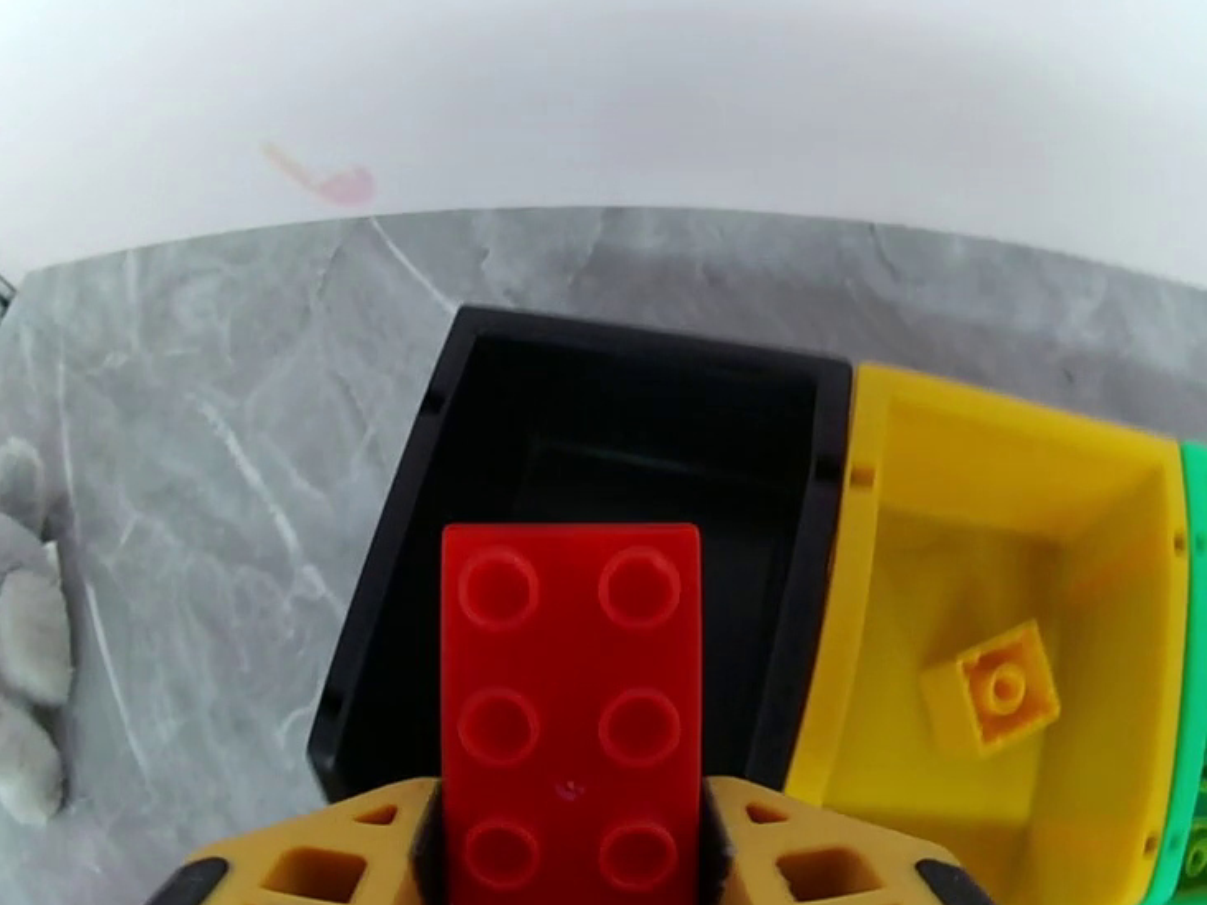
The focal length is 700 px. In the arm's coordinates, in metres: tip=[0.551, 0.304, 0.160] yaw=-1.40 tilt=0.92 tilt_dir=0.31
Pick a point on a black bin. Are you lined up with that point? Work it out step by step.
Black bin: pixel (630, 340)
Where the gripper would land, going straight down: (580, 809)
Gap right in the image ≈ 0.005 m
Gap up in the image ≈ 0.120 m
Image right, in the arm's axes = (cos(yaw), sin(yaw)) = (cos(-1.40), sin(-1.40)) = (0.170, -0.985)
Image up, in the arm's axes = (-sin(yaw), cos(yaw)) = (0.985, 0.170)
Move = gap right × image right + gap up × image up = 0.005 × (0.170, -0.985) + 0.120 × (0.985, 0.170) = (0.119, 0.015) m
Goal = tip + move = (0.551, 0.304) + (0.119, 0.015) = (0.670, 0.319) m
Distance to move = √(0.119² + 0.015²) = 0.120 m
Lined up (within 0.02 m)? 0.120 ≥ 0.02, so no
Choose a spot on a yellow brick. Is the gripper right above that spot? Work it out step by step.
Yellow brick: pixel (990, 688)
Where the gripper would land, going straight down: (580, 809)
Gap right in the image ≈ 0.108 m
Gap up in the image ≈ 0.016 m
Image right, in the arm's axes = (cos(yaw), sin(yaw)) = (cos(-1.40), sin(-1.40)) = (0.170, -0.985)
Image up, in the arm's axes = (-sin(yaw), cos(yaw)) = (0.985, 0.170)
Move = gap right × image right + gap up × image up = 0.108 × (0.170, -0.985) + 0.016 × (0.985, 0.170) = (0.034, -0.104) m
Goal = tip + move = (0.551, 0.304) + (0.034, -0.104) = (0.585, 0.200) m
Distance to move = √(0.034² + (-0.104)²) = 0.109 m
Lined up (within 0.02 m)? 0.109 ≥ 0.02, so no
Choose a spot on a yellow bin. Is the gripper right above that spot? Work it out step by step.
Yellow bin: pixel (1026, 411)
Where the gripper would land, going straight down: (580, 809)
Gap right in the image ≈ 0.121 m
Gap up in the image ≈ 0.089 m
Image right, in the arm's axes = (cos(yaw), sin(yaw)) = (cos(-1.40), sin(-1.40)) = (0.170, -0.985)
Image up, in the arm's axes = (-sin(yaw), cos(yaw)) = (0.985, 0.170)
Move = gap right × image right + gap up × image up = 0.121 × (0.170, -0.985) + 0.089 × (0.985, 0.170) = (0.108, -0.104) m
Goal = tip + move = (0.551, 0.304) + (0.108, -0.104) = (0.659, 0.200) m
Distance to move = √(0.108² + (-0.104)²) = 0.150 m
Lined up (within 0.02 m)? 0.150 ≥ 0.02, so no
